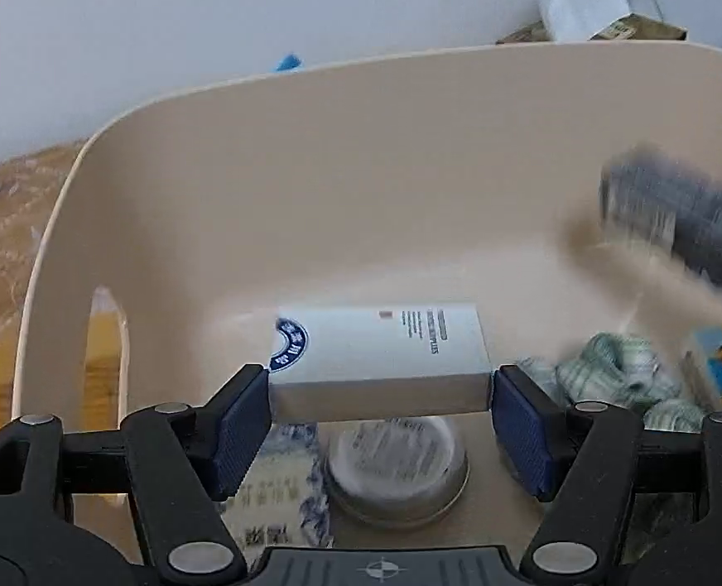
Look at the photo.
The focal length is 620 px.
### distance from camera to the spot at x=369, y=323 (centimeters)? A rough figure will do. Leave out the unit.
16

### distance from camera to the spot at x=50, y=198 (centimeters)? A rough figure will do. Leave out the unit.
38

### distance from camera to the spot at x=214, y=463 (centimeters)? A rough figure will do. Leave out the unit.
10

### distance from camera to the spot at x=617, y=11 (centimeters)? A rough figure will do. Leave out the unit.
39

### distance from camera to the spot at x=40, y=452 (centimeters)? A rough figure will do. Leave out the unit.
8

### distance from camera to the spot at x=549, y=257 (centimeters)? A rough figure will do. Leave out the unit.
31

